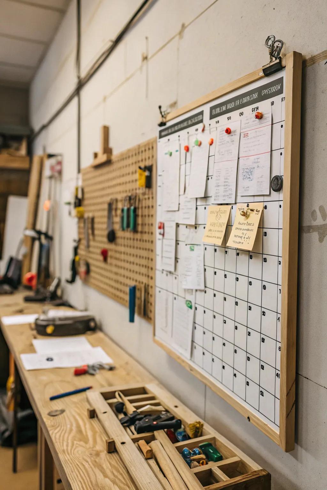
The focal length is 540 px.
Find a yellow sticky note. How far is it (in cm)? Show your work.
Pixel: (245, 226)
Edges: (238, 248), (253, 202)
Apparent size = sqrt((253 - 238)^2 + (248 - 202)^2) = 48 px
Real size ≈ 11.0 cm
Distance from the camera = focal length * real size / apparent size = 540 * 11.0 / 48 = 123.8 cm
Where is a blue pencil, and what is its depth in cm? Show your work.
Pixel: (70, 393)
Edges: (49, 399), (91, 387)
Apparent size = sqrt((91 - 49)^2 + (399 - 387)^2) = 44 px
Real size ≈ 13.0 cm
Distance from the camera = focal length * real size / apparent size = 540 * 13.0 / 44 = 159.5 cm
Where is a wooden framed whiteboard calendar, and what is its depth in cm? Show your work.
Pixel: (233, 281)
Edges: (233, 84), (251, 422)
Apparent size = sqrt((251 - 233)^2 + (422 - 84)^2) = 338 px
Real size ≈ 80.3 cm
Distance from the camera = focal length * real size / apparent size = 540 * 80.3 / 338 = 128.3 cm
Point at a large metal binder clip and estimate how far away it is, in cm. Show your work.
Pixel: (273, 55)
Edges: (271, 74), (274, 35)
Apparent size = sqrt((274 - 271)^2 + (74 - 35)^2) = 39 px
Real size ≈ 8.5 cm
Distance from the camera = focal length * real size / apparent size = 540 * 8.5 / 39 = 117.7 cm
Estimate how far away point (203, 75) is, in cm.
147.6
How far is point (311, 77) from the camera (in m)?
1.12
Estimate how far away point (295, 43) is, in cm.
115.4
